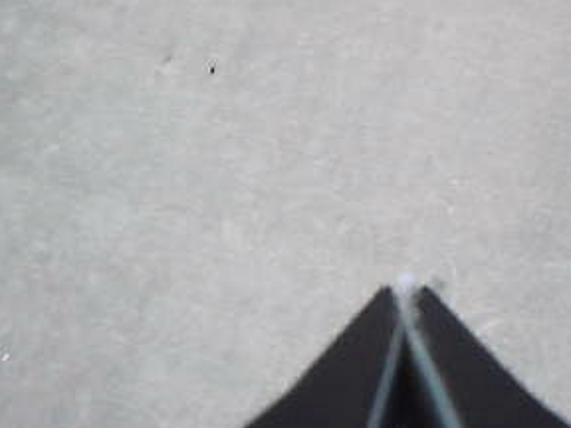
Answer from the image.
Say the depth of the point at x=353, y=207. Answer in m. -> 0.448 metres
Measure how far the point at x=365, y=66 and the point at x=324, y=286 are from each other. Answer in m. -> 0.118 metres
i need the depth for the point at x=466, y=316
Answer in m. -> 0.430 metres
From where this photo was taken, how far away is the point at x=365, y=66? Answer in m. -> 0.466 metres
